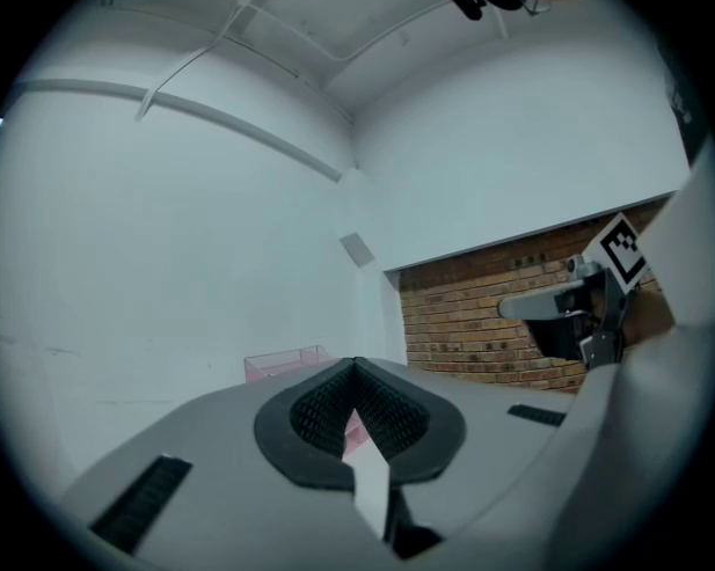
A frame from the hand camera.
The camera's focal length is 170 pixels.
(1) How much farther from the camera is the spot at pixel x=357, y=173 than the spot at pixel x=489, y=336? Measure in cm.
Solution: approximately 29.7 centimetres
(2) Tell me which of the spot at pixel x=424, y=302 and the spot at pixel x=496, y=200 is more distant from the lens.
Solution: the spot at pixel x=424, y=302
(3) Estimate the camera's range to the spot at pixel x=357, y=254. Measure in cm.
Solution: approximately 105.6 centimetres
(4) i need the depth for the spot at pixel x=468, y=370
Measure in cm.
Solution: approximately 81.5 centimetres
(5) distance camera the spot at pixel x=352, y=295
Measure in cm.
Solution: approximately 104.0 centimetres
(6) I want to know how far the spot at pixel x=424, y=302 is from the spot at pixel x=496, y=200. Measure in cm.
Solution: approximately 67.8 centimetres
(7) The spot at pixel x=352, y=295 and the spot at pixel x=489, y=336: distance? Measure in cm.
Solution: approximately 78.7 centimetres
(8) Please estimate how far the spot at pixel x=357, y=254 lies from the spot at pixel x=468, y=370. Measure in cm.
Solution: approximately 92.6 centimetres
